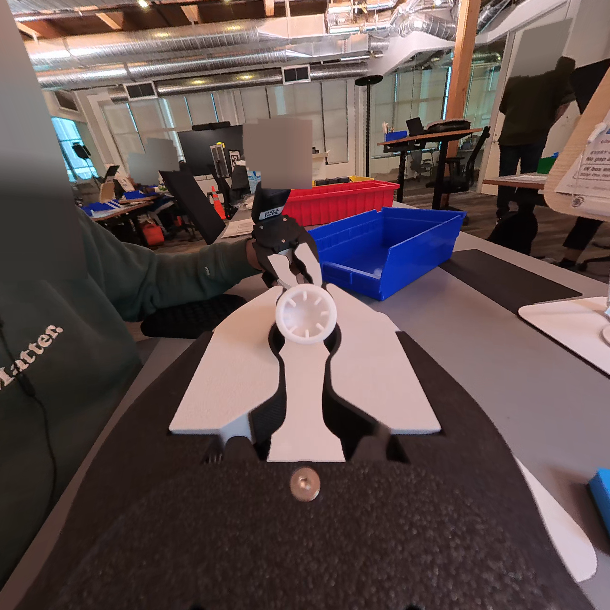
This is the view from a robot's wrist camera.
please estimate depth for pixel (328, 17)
4.2 m
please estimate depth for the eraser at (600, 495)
0.2 m
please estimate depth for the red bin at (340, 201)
0.9 m
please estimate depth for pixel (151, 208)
4.1 m
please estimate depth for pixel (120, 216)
3.3 m
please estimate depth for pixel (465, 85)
3.5 m
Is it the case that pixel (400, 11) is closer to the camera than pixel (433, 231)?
no
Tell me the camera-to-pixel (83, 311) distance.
0.3 m
